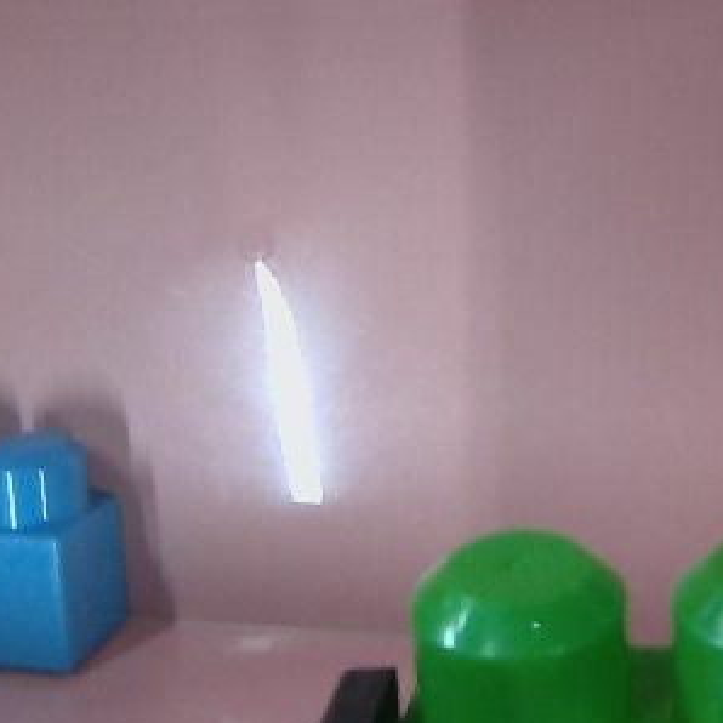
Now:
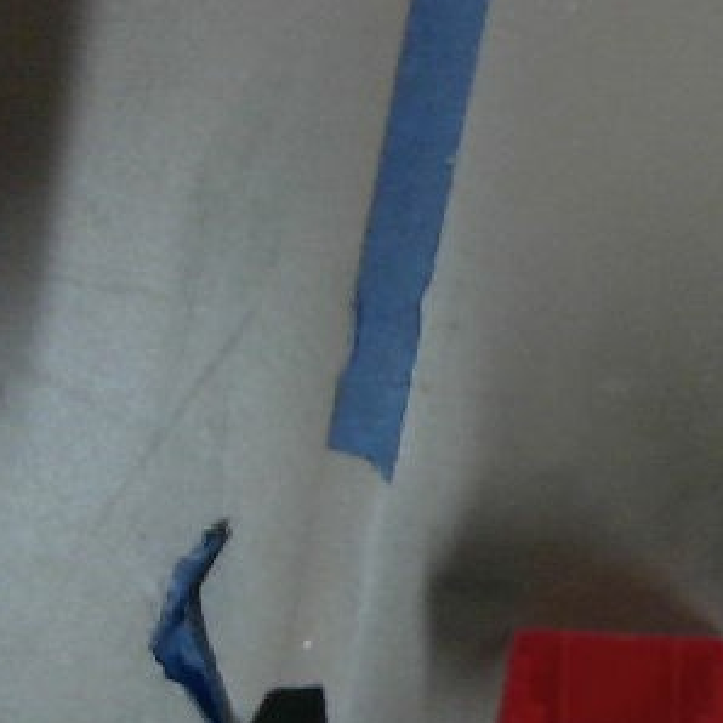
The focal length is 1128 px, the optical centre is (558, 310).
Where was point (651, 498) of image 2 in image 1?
out of view
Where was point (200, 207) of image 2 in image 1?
out of view
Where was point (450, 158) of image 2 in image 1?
out of view
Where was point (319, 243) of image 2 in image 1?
out of view
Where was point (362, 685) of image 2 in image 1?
out of view
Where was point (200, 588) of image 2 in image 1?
out of view
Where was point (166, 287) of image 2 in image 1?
out of view
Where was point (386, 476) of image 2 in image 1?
out of view
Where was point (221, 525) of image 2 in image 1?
out of view
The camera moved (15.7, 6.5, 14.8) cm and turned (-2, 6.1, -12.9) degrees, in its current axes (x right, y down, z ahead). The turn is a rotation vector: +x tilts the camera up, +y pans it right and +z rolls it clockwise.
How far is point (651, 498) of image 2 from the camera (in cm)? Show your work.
Match in image 1: out of view, so can't triangulate
Depth ≈ 15.9 cm
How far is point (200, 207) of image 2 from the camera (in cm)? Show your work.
Match in image 1: out of view, so can't triangulate
Depth ≈ 15.5 cm
